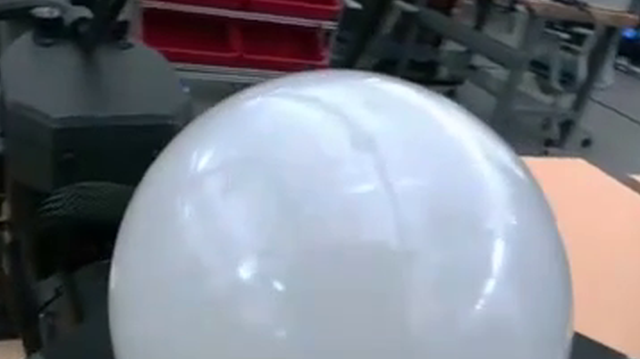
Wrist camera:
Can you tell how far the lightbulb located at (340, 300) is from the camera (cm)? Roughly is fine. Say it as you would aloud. Six centimetres.
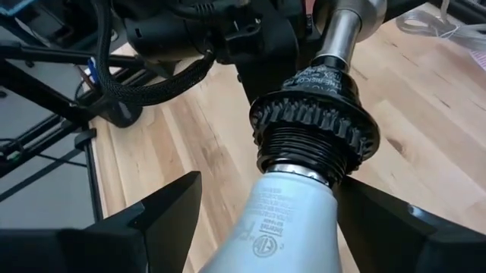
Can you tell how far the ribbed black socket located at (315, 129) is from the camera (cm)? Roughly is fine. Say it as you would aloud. Nine centimetres.
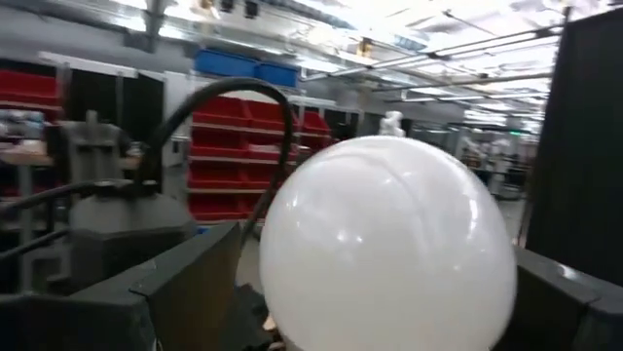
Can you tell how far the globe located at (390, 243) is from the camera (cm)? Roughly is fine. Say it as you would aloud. Seven centimetres.
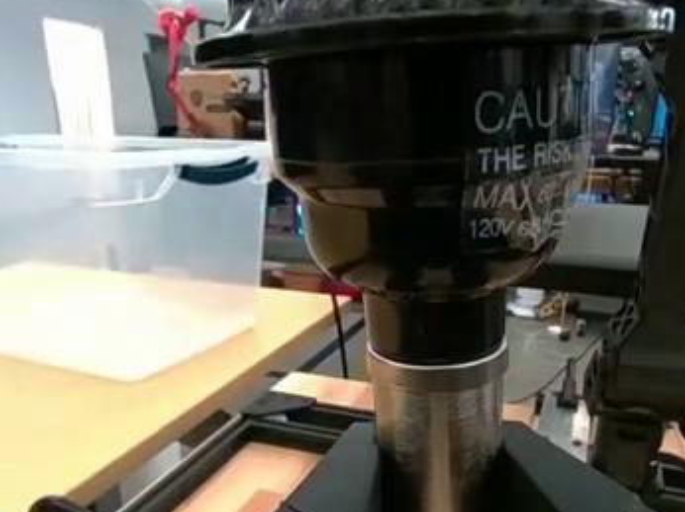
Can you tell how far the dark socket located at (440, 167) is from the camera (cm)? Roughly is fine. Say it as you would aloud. Seven centimetres.
